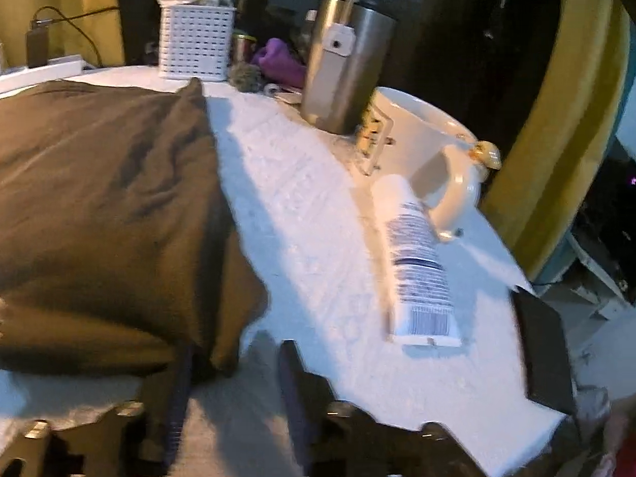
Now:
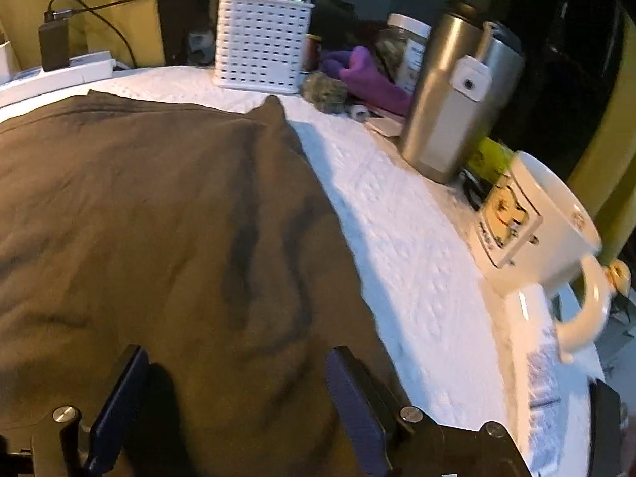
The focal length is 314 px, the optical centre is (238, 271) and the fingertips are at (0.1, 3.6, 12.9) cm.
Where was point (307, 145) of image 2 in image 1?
[213, 107]
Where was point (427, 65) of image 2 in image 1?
[313, 40]
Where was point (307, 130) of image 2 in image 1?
[219, 101]
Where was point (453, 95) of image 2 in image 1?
[325, 55]
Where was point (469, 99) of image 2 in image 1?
[338, 55]
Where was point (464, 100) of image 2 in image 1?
[334, 57]
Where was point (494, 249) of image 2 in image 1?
[363, 162]
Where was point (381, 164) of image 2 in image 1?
[277, 120]
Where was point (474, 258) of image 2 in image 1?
[350, 175]
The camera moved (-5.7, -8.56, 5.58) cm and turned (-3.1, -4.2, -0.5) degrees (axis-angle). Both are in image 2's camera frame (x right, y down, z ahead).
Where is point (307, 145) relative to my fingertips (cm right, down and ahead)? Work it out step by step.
Same point in image 1: (213, 107)
Lens distortion: too large to triangulate
Depth by eye ~ 24.1 cm
Right of the camera ~ 5.8 cm
Down from the camera ~ -10.5 cm
Offset = (right, down, depth) - fingertips = (5.8, -10.5, 24.1) - (0.1, 3.6, 12.9) = (5.7, -14.1, 11.2) cm
Between the fingers? no
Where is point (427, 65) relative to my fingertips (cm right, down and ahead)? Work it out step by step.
Same point in image 1: (313, 40)
Lens distortion: too large to triangulate
Depth by eye ~ 18.0 cm
Right of the camera ~ 15.5 cm
Down from the camera ~ -16.9 cm
Offset = (right, down, depth) - fingertips = (15.5, -16.9, 18.0) - (0.1, 3.6, 12.9) = (15.4, -20.5, 5.1) cm
Between the fingers? no
